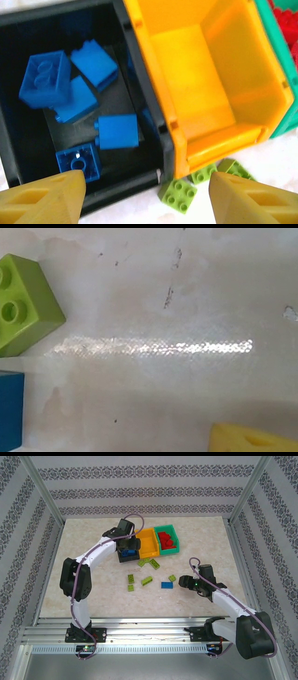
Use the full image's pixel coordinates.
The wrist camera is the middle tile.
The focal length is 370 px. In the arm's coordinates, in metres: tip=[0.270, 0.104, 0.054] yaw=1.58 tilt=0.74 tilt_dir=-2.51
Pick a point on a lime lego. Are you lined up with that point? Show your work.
Lime lego: at (9, 304)
Going straight down, the gripper lands at: (157, 414)
Offset right in the image ≈ -0.050 m
Offset up in the image ≈ 0.041 m
Image right, in the arm's axes = (cos(yaw), sin(yaw)) = (cos(1.58), sin(1.58)) = (-0.009, 1.000)
Image up, in the arm's axes = (-sin(yaw), cos(yaw)) = (-1.000, -0.009)
Move = offset right × image right + offset up × image up = -0.050 × (-0.009, 1.000) + 0.041 × (-1.000, -0.009) = (-0.041, -0.050) m
New position = tip + move = (0.270, 0.104) + (-0.041, -0.050) = (0.229, 0.054) m
Length of the move = √((-0.041)² + (-0.050)²) = 0.065 m
Lined up (within 0.02 m)? 0.065 ≥ 0.02, so no
